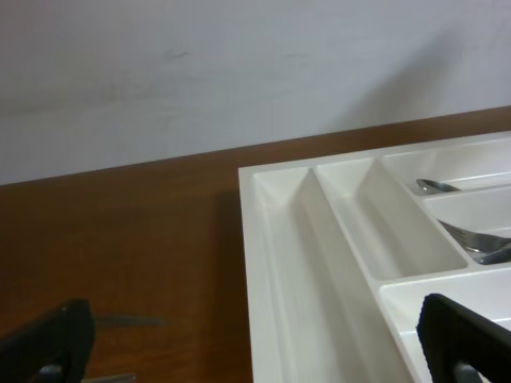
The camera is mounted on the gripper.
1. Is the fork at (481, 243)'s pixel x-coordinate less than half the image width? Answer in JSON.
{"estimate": "no"}
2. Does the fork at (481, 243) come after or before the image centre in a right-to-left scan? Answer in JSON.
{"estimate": "before"}
